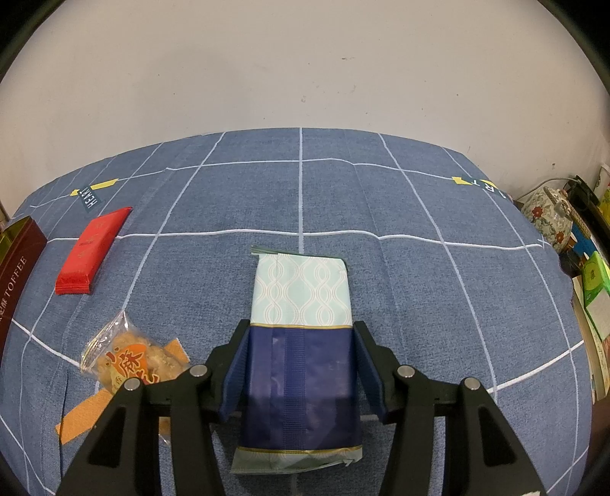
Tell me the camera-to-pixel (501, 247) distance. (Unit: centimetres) 17.2 cm.
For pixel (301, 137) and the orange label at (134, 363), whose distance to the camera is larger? Pixel (301, 137).
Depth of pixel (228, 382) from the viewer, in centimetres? 7.2 cm.
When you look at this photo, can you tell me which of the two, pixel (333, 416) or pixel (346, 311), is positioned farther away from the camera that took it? Pixel (346, 311).
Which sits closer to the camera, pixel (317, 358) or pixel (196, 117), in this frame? Pixel (317, 358).
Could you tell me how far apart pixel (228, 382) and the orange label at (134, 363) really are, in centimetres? 6.5 cm.
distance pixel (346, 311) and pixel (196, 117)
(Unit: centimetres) 38.9 cm.
